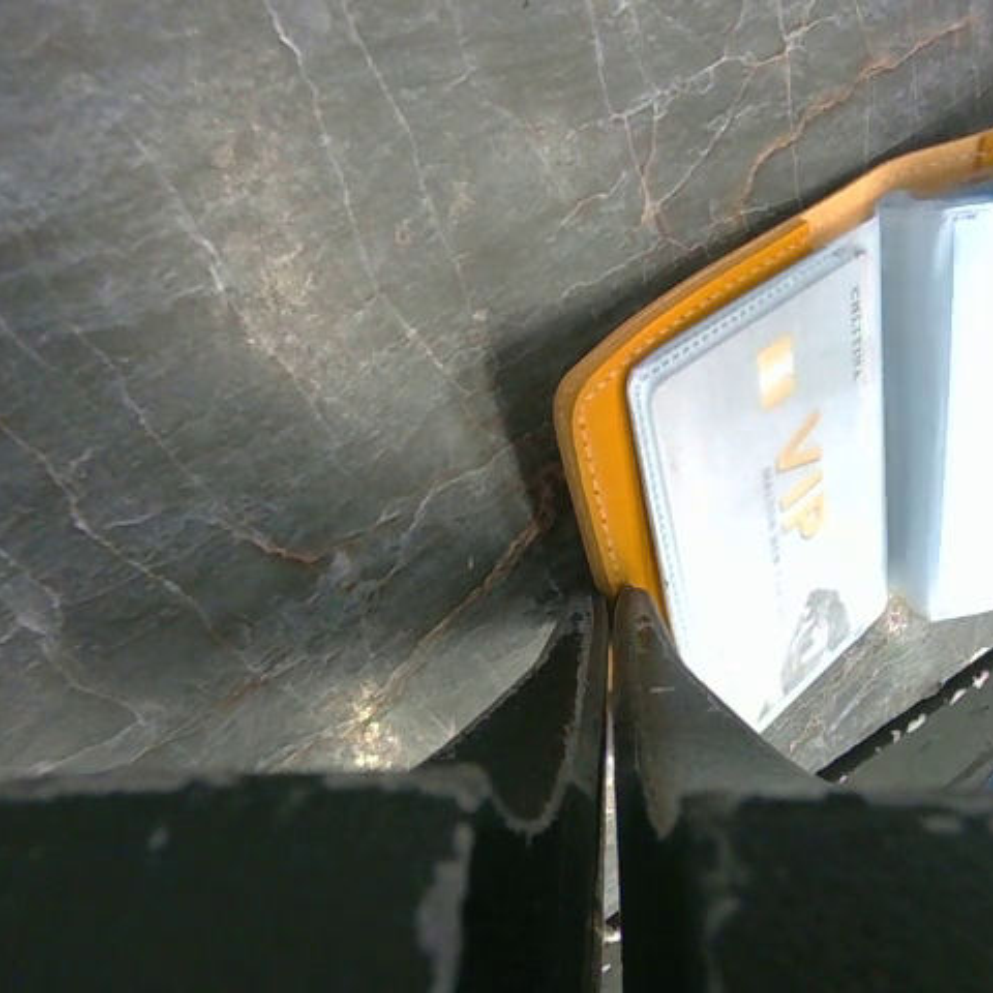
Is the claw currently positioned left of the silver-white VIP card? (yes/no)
Yes
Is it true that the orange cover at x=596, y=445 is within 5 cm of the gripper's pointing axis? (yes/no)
Yes
